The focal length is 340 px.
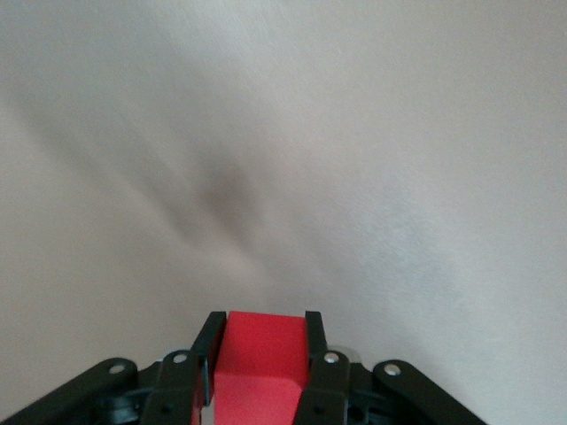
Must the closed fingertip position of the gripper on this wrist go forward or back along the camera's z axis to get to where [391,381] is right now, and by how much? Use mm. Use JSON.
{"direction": "back", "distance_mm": 61}

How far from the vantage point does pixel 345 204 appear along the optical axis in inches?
8.39

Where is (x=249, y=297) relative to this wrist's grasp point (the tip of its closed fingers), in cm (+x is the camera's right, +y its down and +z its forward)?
(-1.5, -0.7, 7.3)

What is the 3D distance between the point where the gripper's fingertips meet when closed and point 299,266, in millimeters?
73

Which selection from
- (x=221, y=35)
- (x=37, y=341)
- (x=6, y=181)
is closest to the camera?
(x=221, y=35)

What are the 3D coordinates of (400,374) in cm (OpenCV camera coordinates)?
(3.5, 4.9, 10.5)

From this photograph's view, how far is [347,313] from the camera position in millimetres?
241

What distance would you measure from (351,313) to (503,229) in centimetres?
11.3

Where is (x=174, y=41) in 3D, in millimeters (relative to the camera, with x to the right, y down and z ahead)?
(-59, -94, 183)

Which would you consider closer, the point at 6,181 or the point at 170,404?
the point at 170,404

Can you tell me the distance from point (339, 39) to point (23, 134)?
0.19m

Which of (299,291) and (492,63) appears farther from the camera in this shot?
(299,291)

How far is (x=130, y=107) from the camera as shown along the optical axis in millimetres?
194

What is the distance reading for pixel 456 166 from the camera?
0.20m

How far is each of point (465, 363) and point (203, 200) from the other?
22.5 cm

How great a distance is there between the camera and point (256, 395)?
0.402ft

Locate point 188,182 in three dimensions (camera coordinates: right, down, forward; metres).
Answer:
(-0.060, -0.020, 0.209)

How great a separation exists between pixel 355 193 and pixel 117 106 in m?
0.15

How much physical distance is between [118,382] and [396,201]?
172 mm

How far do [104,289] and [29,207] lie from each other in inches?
2.77

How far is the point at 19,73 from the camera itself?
188mm

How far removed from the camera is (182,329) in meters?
0.25

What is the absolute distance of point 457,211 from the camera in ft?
0.70

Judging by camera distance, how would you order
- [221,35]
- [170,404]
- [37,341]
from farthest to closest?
[37,341] → [221,35] → [170,404]

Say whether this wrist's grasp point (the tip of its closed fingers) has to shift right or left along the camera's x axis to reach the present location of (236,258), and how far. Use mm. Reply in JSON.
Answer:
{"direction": "left", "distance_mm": 23}

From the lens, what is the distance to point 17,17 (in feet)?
0.59

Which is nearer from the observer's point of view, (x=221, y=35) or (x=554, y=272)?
(x=221, y=35)
